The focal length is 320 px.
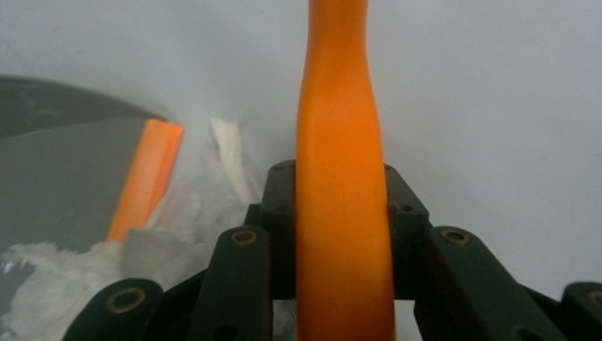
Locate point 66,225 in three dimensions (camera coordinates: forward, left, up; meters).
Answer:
(0.149, 0.110, -0.026)

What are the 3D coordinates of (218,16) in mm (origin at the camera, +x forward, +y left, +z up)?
(180, 47, 87)

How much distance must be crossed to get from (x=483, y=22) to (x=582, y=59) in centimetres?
5.2

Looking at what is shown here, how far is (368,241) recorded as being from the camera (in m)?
0.076

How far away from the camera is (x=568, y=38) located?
166mm

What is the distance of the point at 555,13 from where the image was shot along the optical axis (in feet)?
0.559

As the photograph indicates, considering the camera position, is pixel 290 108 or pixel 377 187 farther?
pixel 290 108

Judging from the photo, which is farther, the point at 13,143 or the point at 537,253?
the point at 13,143

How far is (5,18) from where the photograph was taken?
0.189 meters

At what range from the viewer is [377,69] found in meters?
0.166

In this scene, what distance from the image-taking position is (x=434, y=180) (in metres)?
0.149

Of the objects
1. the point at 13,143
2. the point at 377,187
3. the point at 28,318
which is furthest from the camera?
the point at 13,143

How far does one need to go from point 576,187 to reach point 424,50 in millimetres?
96

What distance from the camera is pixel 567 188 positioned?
0.145 meters

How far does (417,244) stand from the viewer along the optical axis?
77 millimetres

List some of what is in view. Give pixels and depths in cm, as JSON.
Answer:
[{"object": "orange lip", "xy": [144, 175], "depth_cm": 15.6}, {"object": "orange handle", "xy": [343, 175], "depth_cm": 8.1}, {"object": "white scraps", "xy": [172, 228], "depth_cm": 14.4}]

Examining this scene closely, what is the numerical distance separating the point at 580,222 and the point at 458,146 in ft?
0.199

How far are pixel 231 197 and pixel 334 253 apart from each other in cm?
8.8
